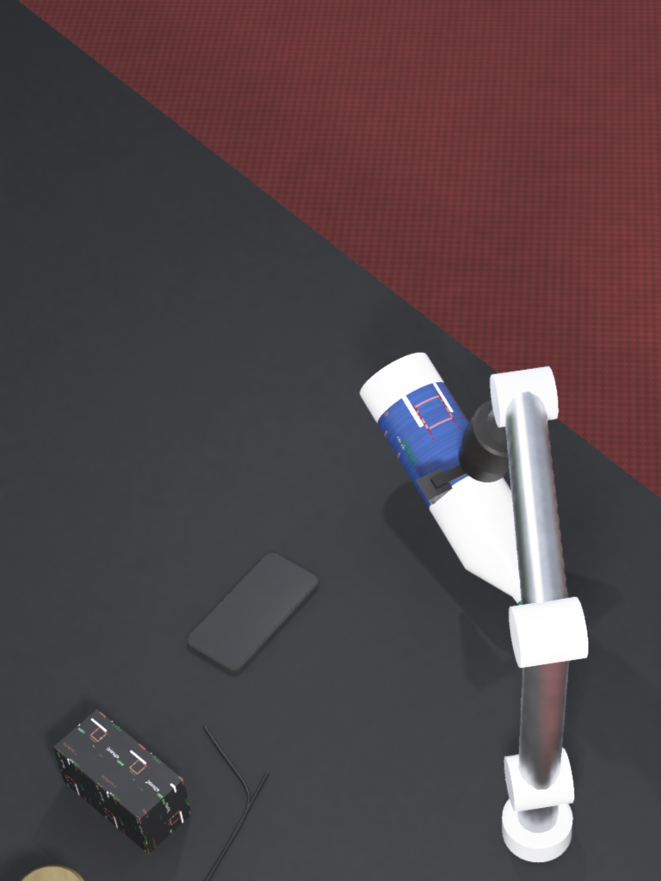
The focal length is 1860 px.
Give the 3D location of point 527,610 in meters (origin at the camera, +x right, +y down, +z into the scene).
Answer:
(0.168, 0.145, 1.589)

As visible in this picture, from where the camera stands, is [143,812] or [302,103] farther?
[302,103]

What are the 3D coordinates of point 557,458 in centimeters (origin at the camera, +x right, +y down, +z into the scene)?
(27.0, 2.1, 221.8)

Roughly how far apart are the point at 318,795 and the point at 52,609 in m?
0.396

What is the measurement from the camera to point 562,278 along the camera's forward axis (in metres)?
3.503

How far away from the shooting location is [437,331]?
2.375 meters

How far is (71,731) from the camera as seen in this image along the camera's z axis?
191.9cm

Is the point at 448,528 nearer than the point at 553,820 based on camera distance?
No

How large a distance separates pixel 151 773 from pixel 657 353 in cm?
173.8

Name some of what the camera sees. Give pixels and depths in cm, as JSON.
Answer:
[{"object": "phone", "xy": [252, 612], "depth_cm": 208.4}]

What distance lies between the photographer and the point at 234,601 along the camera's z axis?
2.095 m

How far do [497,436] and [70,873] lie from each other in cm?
60.2

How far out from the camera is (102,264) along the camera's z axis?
8.210 ft

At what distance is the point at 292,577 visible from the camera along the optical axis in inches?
83.18

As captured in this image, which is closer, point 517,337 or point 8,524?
point 8,524

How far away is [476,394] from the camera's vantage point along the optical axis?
229.7 centimetres

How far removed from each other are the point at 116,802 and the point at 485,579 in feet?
1.535

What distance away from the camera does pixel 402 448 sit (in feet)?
6.752
